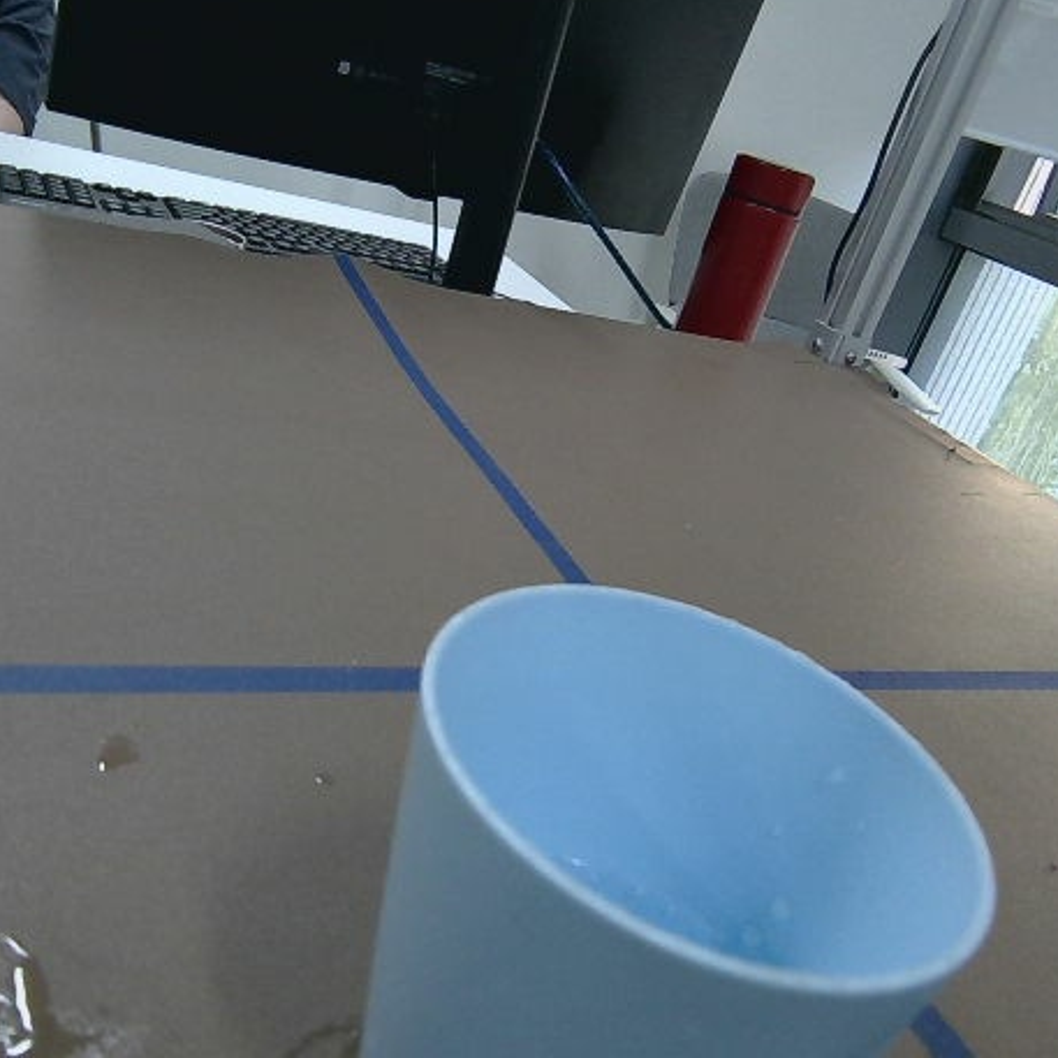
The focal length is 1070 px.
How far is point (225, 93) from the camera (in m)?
0.688
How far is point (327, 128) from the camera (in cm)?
73.3
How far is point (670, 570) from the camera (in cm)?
39.5
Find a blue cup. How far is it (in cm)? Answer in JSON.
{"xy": [674, 848], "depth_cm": 18.3}
